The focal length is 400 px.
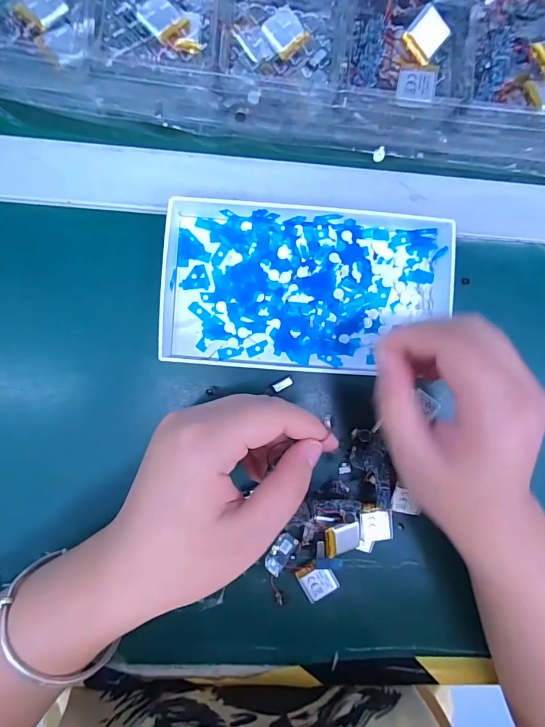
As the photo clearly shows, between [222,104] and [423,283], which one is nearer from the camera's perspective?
[222,104]

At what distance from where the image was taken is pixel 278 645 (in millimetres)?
266

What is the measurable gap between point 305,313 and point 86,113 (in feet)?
0.61

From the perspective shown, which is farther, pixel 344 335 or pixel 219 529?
pixel 344 335

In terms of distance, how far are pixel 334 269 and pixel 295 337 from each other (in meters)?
0.05

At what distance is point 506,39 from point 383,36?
0.07m

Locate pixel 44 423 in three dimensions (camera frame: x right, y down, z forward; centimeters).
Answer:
(-33.3, 8.8, 59.1)

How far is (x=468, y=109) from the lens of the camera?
0.785ft

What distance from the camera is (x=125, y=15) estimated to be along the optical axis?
0.23m

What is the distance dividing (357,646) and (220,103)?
0.35 metres

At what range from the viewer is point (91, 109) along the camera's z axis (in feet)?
0.82

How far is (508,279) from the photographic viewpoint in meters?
0.28

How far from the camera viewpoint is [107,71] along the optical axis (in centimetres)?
22.9

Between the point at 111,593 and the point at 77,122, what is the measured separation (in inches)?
10.91

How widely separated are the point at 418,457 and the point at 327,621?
15.3 centimetres

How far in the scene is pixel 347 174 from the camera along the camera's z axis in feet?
0.89

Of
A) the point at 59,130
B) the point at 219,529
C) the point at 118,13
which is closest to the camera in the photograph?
the point at 219,529

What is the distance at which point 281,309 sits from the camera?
10.37 inches

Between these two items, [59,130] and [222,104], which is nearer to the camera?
[222,104]

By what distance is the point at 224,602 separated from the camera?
26.4 cm

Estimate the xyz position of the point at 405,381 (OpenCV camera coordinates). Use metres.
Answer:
(0.064, 0.009, 0.195)

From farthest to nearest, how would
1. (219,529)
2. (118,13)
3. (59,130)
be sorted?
(59,130)
(118,13)
(219,529)

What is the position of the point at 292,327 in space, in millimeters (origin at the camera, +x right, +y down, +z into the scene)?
(13, -23, 264)
